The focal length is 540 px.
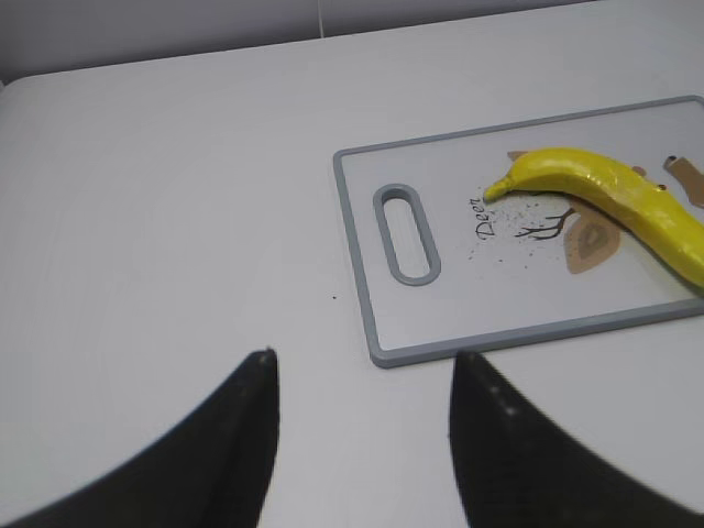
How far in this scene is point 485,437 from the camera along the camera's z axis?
0.110m

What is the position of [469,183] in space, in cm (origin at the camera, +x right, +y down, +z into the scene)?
(10.1, -5.7, 47.6)

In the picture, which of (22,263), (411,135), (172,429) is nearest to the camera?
(172,429)

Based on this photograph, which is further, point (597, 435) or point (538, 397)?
point (597, 435)

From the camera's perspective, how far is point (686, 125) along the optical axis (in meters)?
0.502

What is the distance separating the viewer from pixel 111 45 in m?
0.673

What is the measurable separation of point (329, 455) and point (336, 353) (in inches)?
2.80

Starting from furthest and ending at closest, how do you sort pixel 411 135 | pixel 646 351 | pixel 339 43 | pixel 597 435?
pixel 339 43 → pixel 411 135 → pixel 646 351 → pixel 597 435

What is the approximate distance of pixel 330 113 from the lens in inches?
22.43

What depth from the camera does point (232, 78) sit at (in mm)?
629

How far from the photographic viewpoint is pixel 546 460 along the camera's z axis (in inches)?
3.28

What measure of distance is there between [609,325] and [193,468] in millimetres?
360

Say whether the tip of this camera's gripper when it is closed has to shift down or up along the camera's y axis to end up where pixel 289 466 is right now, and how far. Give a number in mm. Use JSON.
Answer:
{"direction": "down", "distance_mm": 103}

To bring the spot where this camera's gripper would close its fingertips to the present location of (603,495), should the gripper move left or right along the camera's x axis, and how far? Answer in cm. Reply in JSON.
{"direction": "right", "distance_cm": 2.9}

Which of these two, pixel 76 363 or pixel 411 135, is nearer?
pixel 76 363

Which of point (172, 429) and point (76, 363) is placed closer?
point (172, 429)

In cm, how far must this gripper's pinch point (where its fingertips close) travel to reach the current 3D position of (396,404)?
24.8

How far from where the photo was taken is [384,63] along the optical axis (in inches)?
24.47

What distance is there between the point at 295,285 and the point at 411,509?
0.184m

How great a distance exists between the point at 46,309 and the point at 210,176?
181 millimetres

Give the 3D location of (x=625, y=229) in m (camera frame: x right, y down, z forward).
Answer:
(0.213, -0.015, 0.429)

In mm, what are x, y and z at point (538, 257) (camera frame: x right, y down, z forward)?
(142, 8, 418)

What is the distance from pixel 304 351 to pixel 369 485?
0.103 meters

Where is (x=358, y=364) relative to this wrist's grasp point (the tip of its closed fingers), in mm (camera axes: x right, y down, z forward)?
(0, 49, 258)

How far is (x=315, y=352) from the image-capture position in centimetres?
38.7

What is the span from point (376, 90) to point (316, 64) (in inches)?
3.69

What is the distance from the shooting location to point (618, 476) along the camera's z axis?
76mm
